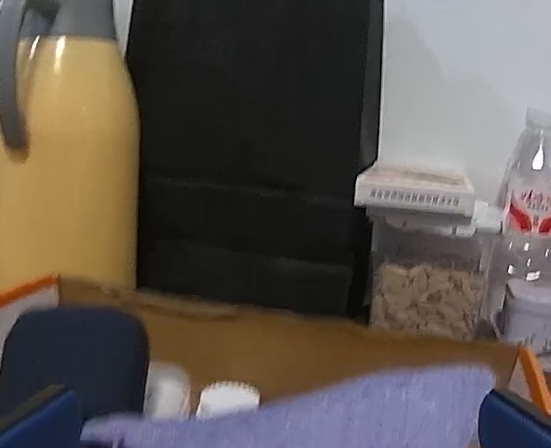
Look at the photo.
Please tell me whether the spot at (509, 352) or the spot at (35, 341) is farther from the camera.
The spot at (509, 352)
Tell me: the spot at (129, 127) or the spot at (141, 259), which is nearer the camera?
The spot at (129, 127)
what is distance of the spot at (550, 374) to the camera
Measure in millimeters.
472 mm
I'm trying to tell which is farther from the camera, the spot at (53, 154) or the spot at (361, 247).
The spot at (361, 247)
Could you work out the distance between the spot at (550, 374) and the spot at (129, 127), in millimeters?
414 mm
